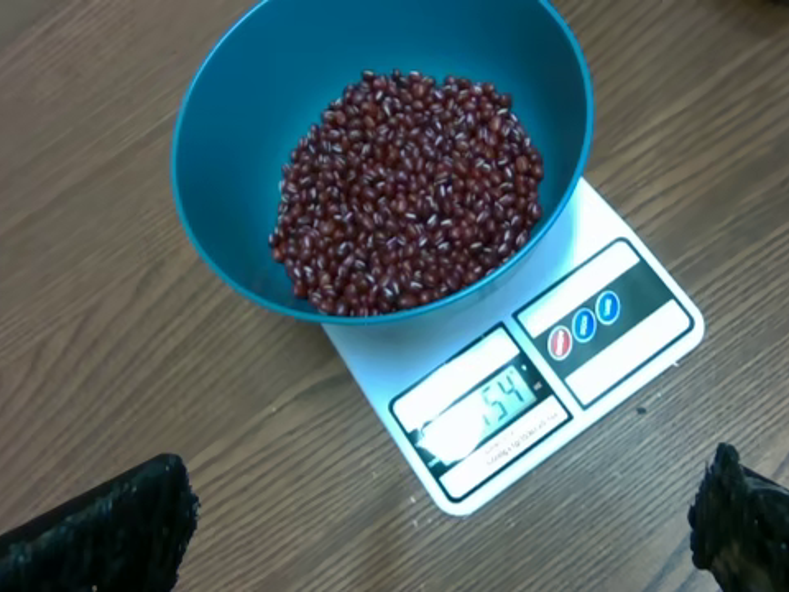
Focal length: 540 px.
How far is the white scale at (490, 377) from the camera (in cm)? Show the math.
True size ≈ 15.2 cm
Edge pixels: (387, 427), (649, 252)
Apparent size = √((649 − 387)² + (427 − 252)²) = 315 px
Distance from the camera = focal length × true size ÷ apparent size = 540 × 15.2 ÷ 315 = 26.1 cm
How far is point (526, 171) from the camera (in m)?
0.245
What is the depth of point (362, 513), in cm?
25.9
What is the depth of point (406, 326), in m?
0.262
